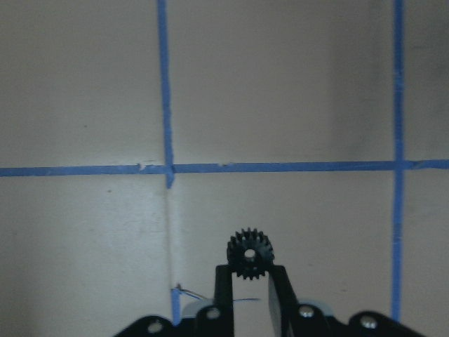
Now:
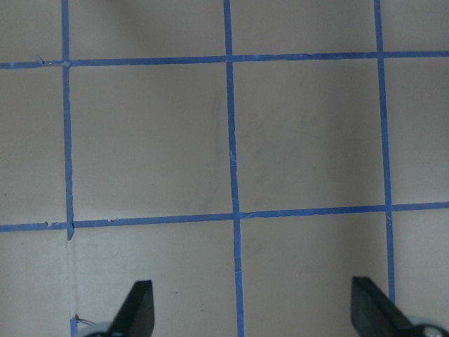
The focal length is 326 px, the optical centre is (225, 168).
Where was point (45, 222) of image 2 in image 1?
[138, 165]
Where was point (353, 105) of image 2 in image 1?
out of view
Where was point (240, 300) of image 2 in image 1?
[394, 279]
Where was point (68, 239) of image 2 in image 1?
[167, 187]
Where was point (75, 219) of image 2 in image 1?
[176, 161]
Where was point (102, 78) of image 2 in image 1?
out of view
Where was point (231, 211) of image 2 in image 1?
[391, 158]
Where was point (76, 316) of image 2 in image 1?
[178, 285]
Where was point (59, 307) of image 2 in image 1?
[157, 273]
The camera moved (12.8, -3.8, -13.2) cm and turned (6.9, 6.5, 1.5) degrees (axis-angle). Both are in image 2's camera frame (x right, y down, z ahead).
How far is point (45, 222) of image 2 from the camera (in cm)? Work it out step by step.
In image 1: (138, 165)
Lens distortion: small
Without the rotation = (138, 165) rotated by (-6.9, -6.5, -1.5) degrees = (97, 208)
Disparity in x = 97 − 45 = 52 px
Pixels from centre = 97 − 225 = -128 px
Depth = (focal length × move right − pixels from centre × move ahead) / disparity = (326 × 12.8 − (-128) × (-13.2)) / 52 = (4172.8 − 1689.6) / 52 = 2483.2 / 52 = 47.8 cm
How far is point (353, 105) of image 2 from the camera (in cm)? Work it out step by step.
In image 1: out of view, so can't triangulate
Estimated depth ≈ 50.8 cm
